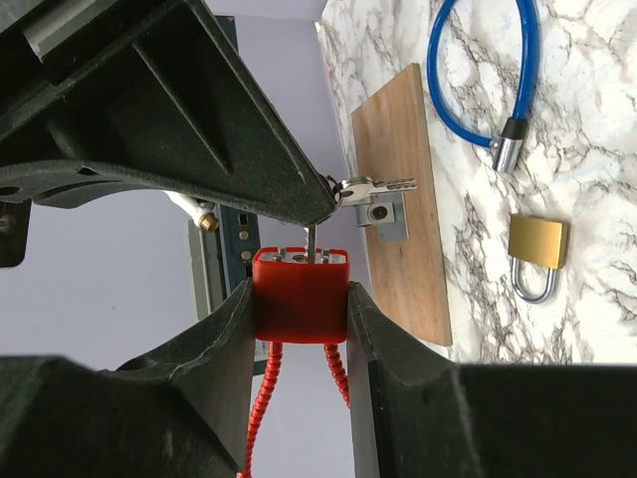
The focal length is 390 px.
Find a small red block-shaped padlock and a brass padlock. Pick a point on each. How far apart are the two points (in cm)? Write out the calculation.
Small red block-shaped padlock: pixel (300, 293), depth ≈ 13.2 cm
Brass padlock: pixel (538, 239), depth ≈ 42.3 cm
Offset in the image plane ≈ 24.6 cm
Depth offset = 42.3 − 13.2 = 29.1 cm
Straight-line distance = √(offset in the image plane² + depth offset²) = √(24.6² + 29.1²) = 38.1 cm
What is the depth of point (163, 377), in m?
0.062
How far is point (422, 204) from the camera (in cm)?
61.8
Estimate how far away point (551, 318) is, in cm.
43.6
